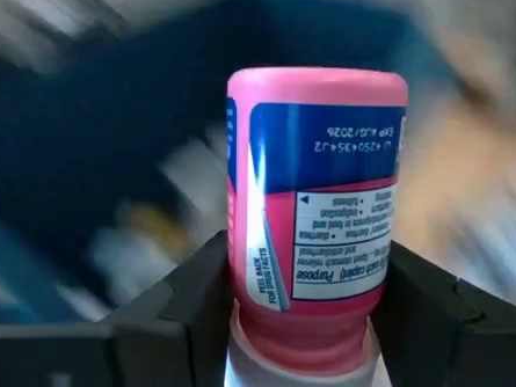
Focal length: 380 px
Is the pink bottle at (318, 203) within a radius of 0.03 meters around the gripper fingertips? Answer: no
